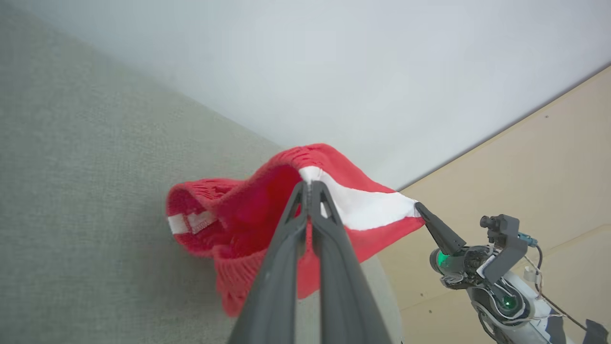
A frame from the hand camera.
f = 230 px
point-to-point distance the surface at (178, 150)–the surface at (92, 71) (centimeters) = 13.0
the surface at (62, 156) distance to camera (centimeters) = 18.4
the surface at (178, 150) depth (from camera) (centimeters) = 30.2
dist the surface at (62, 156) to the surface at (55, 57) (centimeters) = 13.8
